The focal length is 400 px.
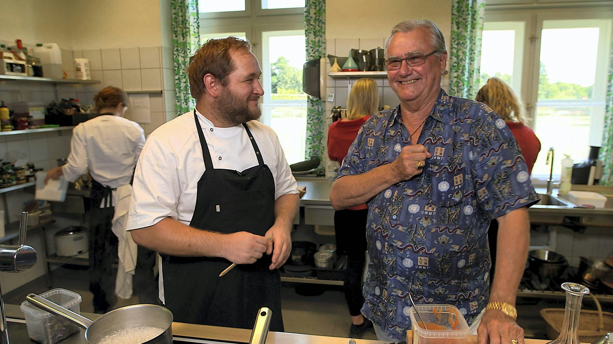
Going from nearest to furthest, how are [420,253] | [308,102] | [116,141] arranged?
[420,253], [116,141], [308,102]

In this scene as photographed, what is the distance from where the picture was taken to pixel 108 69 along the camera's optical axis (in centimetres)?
408

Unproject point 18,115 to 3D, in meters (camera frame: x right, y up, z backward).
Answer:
(-2.39, 0.47, -3.33)

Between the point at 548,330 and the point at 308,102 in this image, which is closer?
the point at 548,330

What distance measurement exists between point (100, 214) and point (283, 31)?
2396 millimetres

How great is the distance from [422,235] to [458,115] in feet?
1.33

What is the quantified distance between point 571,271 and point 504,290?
244cm

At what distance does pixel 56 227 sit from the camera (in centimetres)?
396

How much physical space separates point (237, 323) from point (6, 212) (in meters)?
3.05

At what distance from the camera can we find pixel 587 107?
350 cm

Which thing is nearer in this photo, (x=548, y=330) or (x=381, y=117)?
(x=381, y=117)

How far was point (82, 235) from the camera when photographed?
3609 mm

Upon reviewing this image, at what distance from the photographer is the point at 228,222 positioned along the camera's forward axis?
4.57 ft

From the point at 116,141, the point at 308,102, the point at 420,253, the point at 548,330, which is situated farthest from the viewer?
the point at 308,102

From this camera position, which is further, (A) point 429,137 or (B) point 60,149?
(B) point 60,149

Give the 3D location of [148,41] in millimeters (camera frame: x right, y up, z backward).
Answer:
(-1573, 1298, -3984)

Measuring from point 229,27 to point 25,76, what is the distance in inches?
73.7

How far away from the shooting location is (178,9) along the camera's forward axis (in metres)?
3.96

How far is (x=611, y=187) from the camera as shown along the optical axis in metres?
3.20

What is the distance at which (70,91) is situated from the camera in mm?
4062

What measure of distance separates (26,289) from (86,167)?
1431 millimetres

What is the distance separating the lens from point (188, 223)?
1392 mm

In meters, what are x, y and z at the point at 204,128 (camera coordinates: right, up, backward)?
(-0.37, 0.16, -1.44)
